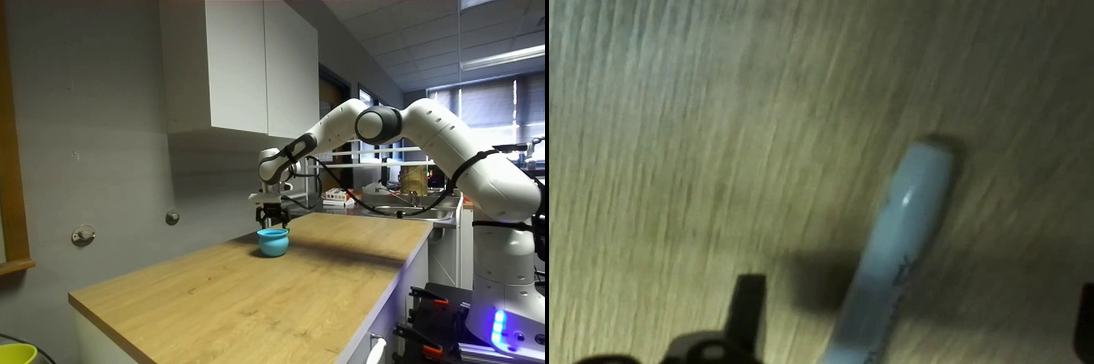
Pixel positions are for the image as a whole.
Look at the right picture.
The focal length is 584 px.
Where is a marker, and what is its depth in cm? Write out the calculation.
Position in the image: (886, 275)
Edges: (859, 259), (909, 279)
Apparent size = sqrt((909 - 859)**2 + (279 - 259)**2) = 54 px
Actual size ~ 1.6 cm
Depth = focal length * actual size / apparent size = 584 * 1.6 / 54 = 17.3 cm
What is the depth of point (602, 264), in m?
0.17
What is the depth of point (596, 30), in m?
0.14
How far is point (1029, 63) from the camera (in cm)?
14.7
